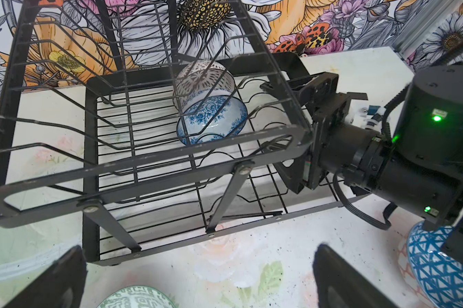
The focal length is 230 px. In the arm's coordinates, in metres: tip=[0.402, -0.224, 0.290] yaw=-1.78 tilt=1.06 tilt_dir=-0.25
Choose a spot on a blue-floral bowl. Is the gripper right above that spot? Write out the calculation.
Blue-floral bowl: pixel (458, 294)
Going straight down, the gripper lands at: (185, 287)
Gap right in the image ≈ 0.314 m
Gap up in the image ≈ -0.012 m
Image right, in the arm's axes = (cos(yaw), sin(yaw)) = (cos(-1.78), sin(-1.78)) = (-0.208, -0.978)
Image up, in the arm's axes = (-sin(yaw), cos(yaw)) = (0.978, -0.208)
Move = gap right × image right + gap up × image up = 0.314 × (-0.208, -0.978) + (-0.012) × (0.978, -0.208) = (-0.077, -0.305) m
Target = tip + move = (0.402, -0.224) + (-0.077, -0.305) = (0.325, -0.529) m
Distance to move = √((-0.077)² + (-0.305)²) = 0.315 m
Lined up (within 0.02 m)? 0.315 ≥ 0.02, so no
